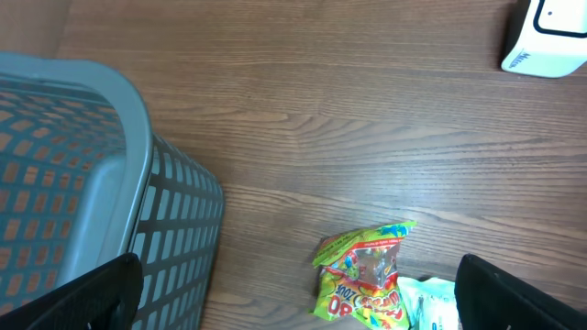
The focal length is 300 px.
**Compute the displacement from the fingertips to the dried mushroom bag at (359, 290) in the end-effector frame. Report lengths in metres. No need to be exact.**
right: 0.08 meters; down: 0.24 meters; forward: 0.20 meters

